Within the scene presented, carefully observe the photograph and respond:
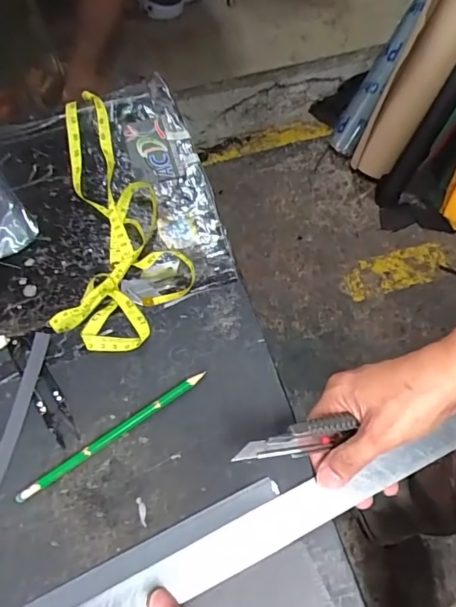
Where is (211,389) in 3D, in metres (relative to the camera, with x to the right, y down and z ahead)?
(-0.013, 0.071, 0.383)

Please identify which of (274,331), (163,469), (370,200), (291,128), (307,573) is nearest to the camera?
(307,573)

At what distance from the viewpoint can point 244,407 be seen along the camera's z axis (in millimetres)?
378

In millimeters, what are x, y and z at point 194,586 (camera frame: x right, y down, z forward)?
(-23, 196, 321)

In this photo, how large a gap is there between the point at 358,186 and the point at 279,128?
1.302 feet

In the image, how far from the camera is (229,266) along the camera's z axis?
45.3 centimetres

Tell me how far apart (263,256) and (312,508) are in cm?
120.8

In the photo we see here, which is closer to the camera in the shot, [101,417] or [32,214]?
[101,417]

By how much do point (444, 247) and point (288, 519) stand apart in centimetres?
137.3

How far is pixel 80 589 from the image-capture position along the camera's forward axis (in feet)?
1.06

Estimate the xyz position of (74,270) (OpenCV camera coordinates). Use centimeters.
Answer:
(-15.3, -3.3, 46.2)

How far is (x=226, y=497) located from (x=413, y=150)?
1.46 m

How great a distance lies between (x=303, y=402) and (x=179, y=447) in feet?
3.08

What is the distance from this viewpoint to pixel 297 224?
1.58 m

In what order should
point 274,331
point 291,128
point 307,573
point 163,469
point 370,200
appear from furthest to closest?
point 291,128 > point 370,200 > point 274,331 > point 163,469 > point 307,573

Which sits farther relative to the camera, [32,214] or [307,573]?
[32,214]

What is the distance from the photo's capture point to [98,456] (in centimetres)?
36.1

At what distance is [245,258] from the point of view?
1.53m

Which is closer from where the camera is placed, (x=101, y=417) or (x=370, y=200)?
(x=101, y=417)

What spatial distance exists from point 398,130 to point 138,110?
115.4 cm

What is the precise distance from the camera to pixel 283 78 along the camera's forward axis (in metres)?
1.59

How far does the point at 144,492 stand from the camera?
34.9 centimetres

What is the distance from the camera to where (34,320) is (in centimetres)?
43.6
